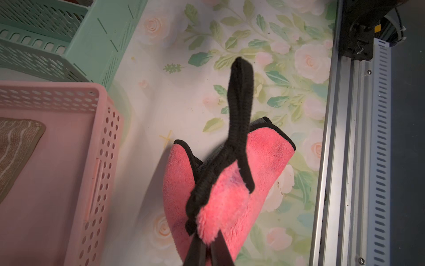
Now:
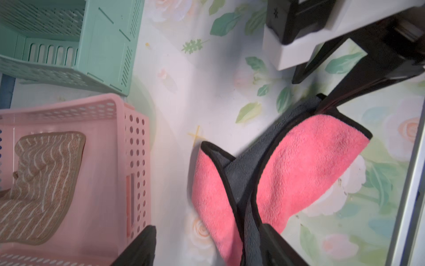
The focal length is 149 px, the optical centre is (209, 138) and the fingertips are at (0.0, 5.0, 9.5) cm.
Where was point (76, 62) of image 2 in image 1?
[65, 52]
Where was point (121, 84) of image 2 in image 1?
[102, 83]
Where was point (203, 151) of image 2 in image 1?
[177, 143]
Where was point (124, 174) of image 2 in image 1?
[94, 157]
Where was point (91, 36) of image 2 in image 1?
[86, 36]
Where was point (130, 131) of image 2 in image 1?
[106, 121]
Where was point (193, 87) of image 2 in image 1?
[169, 99]
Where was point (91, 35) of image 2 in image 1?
[85, 35]
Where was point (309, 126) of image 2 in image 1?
[259, 135]
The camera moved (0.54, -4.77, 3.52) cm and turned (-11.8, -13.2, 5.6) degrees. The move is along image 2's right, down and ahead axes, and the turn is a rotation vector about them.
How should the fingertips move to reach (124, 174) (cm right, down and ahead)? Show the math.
Same point in image 1: (94, 157)
Lens distortion: small
Corrected for the turn = (94, 157) rotated by (11.8, 13.2, -5.6) degrees = (143, 134)
Shift in y = 134 − 174 = -40 px
Pixels from centre = 134 − 138 = -4 px
Depth = (focal length × move down − pixels from centre × move ahead) ÷ shift = (149 × (-4.77) − (-4) × 3.52) ÷ (-40) = (-710.73 − (-14.08)) ÷ (-40) = -696.65 ÷ (-40) = 17.4 cm
Right of the camera ≈ -9.9 cm
Down from the camera ≈ 3.9 cm
From the fingertips = (right, down, depth) − fingertips = (-9.9, 3.9, 17.4) − (0.0, 5.0, 9.5) = (-9.9, -1.1, 7.9) cm
Between the fingers? no
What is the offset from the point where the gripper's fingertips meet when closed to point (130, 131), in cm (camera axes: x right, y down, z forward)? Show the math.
Same point in image 1: (106, 121)
Lens distortion: small
Corrected for the turn = (106, 121) rotated by (11.8, 13.2, -5.6) degrees = (145, 101)
Shift in y = 101 − 131 = -30 px
Pixels from centre = 101 − 138 = -37 px
Depth = (focal length × move down − pixels from centre × move ahead) ÷ shift = (149 × (-4.77) − (-37) × 3.52) ÷ (-30) = (-710.73 − (-130.24)) ÷ (-30) = -580.49 ÷ (-30) = 19.3 cm
Right of the camera = (x − centre x) × depth ÷ focal length = (130 − 209) × 19.3 ÷ 149 = -10.2 cm
Down from the camera = (y − centre y) × depth ÷ focal length = (131 − 138) × 19.3 ÷ 149 = -0.9 cm
From the fingertips = (right, down, depth) − fingertips = (-10.2, -0.9, 19.3) − (0.0, 5.0, 9.5) = (-10.2, -5.9, 9.8) cm
Between the fingers? no
